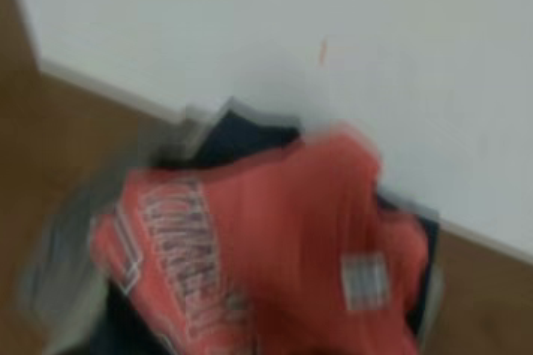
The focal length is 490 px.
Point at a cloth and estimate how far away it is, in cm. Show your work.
Location: (255, 253)
Endpoints: (118, 280), (427, 258)
Size in pixels = √((427 - 118)² + (280 - 258)²) = 310 px
True size ≈ 23.7 cm
Distance = focal length × true size / size in pixels = 490 × 23.7 / 310 = 37.5 cm
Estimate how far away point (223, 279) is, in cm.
35.3
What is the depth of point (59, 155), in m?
0.541
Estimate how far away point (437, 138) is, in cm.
49.6
